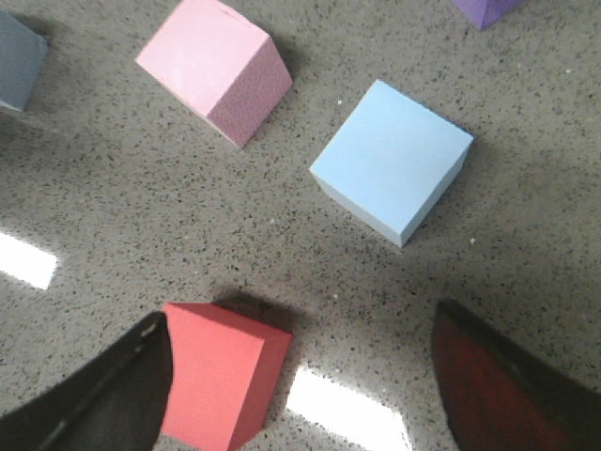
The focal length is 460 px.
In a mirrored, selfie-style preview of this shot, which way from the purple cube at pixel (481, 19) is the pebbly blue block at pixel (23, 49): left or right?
right
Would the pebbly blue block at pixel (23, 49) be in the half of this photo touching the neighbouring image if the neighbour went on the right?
no
